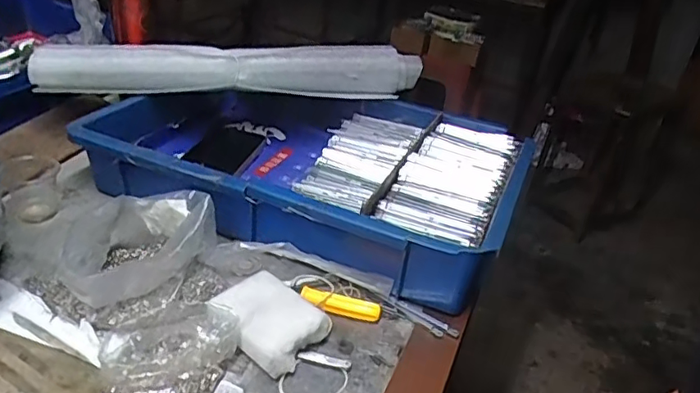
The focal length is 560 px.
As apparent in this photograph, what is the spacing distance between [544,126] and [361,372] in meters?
1.845

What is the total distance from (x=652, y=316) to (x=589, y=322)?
0.647 ft

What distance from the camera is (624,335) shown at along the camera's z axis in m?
1.383

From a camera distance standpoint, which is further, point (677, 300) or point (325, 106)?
point (677, 300)

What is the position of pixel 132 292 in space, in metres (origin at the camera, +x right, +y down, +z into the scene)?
(-0.169, 0.075, 0.437)

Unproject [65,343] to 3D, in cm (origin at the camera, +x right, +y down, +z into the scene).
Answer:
(-21.0, 10.9, 41.6)

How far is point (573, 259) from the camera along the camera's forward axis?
170.1 cm

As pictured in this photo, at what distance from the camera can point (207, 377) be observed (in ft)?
1.297

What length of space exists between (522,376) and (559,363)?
0.102m

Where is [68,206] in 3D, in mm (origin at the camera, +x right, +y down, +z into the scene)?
(-278, 10, 554)

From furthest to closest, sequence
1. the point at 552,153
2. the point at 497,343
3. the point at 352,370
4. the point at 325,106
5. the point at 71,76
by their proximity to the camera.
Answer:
the point at 552,153 → the point at 497,343 → the point at 325,106 → the point at 71,76 → the point at 352,370

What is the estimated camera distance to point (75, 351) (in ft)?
1.348

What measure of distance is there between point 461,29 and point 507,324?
88.2 cm

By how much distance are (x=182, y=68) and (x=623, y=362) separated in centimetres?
120.1

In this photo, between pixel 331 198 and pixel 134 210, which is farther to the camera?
pixel 331 198

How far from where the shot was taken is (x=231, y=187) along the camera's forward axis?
1.603 feet

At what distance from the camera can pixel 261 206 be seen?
0.490 metres

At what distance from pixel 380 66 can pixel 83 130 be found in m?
0.322

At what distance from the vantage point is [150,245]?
1.683ft

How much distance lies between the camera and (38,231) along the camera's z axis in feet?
1.695

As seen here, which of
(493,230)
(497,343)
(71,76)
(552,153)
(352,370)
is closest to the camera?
(352,370)

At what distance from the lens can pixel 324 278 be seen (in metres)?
0.497

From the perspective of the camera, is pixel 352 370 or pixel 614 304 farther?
pixel 614 304
